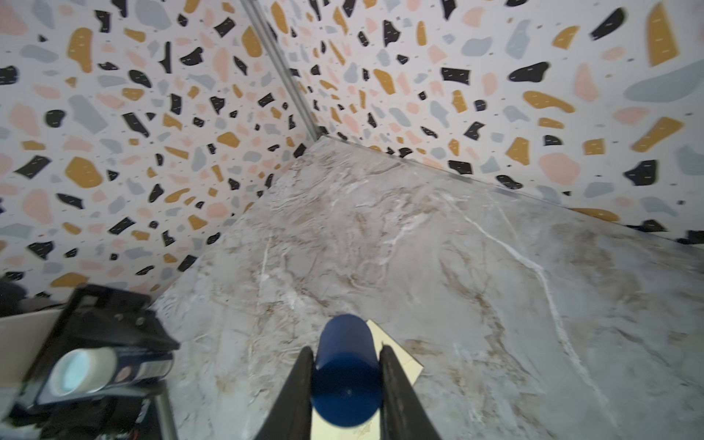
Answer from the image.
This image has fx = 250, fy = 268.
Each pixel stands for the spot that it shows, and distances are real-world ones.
Prompt: Please estimate how far pixel (205, 46) lies from pixel (300, 406). A rough figure will do.
Response: ~792 mm

Prompt: Camera distance of pixel (205, 46)? A rough figure will do.
Response: Roughly 620 mm from the viewpoint.

Prompt: Pixel (62, 135) vs pixel (300, 406): is the first one farther from the camera? Yes or no?
Response: yes

Prompt: how far between pixel (593, 134) and pixel (285, 21)
A rough figure will do.
Response: Around 663 mm.

Prompt: In terms of distance from the camera, does pixel (226, 124) exceed pixel (607, 243)? Yes or no?
Response: yes

Prompt: Quick sanity check: pixel (285, 21) more than 300 mm out from the camera? Yes or no?
Response: yes

